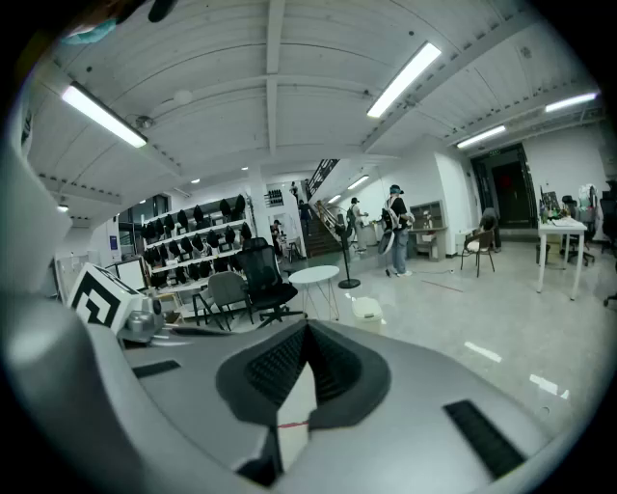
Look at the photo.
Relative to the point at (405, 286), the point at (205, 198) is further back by 3.7 metres.
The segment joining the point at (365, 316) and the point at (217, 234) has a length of 2.3 metres.
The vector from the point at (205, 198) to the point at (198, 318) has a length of 6.4 metres.
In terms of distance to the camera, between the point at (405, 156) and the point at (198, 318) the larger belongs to the point at (405, 156).
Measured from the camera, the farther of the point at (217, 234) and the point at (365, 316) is the point at (217, 234).
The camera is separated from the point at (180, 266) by 1.8 metres.
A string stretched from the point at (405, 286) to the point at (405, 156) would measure 3.3 metres.
